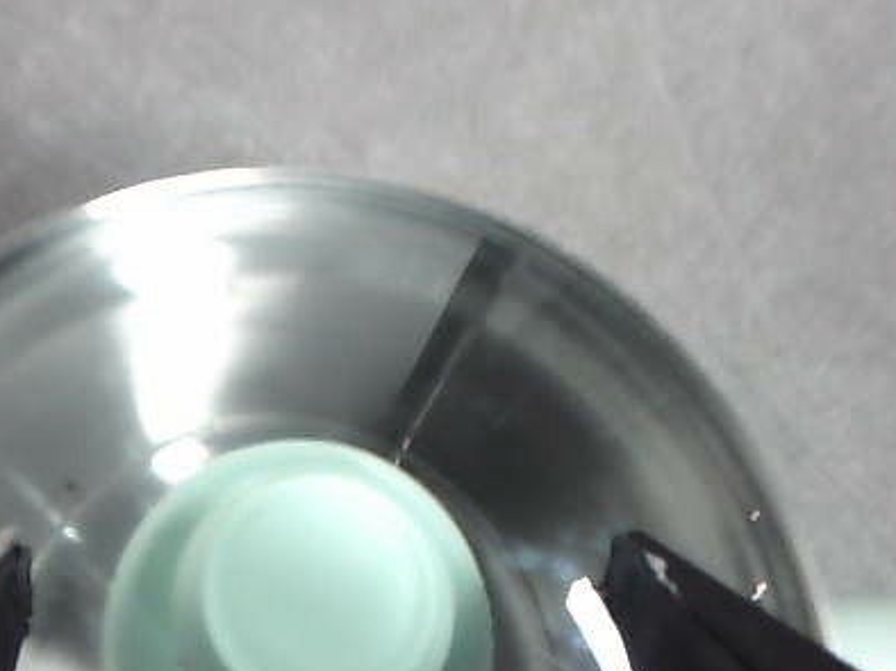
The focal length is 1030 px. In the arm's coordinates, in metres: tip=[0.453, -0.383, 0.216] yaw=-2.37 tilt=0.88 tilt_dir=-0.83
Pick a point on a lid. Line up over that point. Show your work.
Lid: pixel (301, 631)
Going straight down, the gripper lands at: (330, 570)
Error right in the image ≈ -0.004 m
Error up in the image ≈ -0.010 m
Image right, in the arm's axes = (cos(yaw), sin(yaw)) = (cos(-2.37), sin(-2.37)) = (-0.717, -0.697)
Image up, in the arm's axes = (-sin(yaw), cos(yaw)) = (0.697, -0.717)
Move = error right × image right + error up × image up = -0.004 × (-0.717, -0.697) + (-0.010) × (0.697, -0.717) = (-0.004, 0.010) m
New position = tip + move = (0.453, -0.383) + (-0.004, 0.010) = (0.449, -0.373) m
Length of the move = √((-0.004)² + 0.010²) = 0.011 m
Lined up to begin with (within 0.02 m)? 0.011 < 0.02, so yes
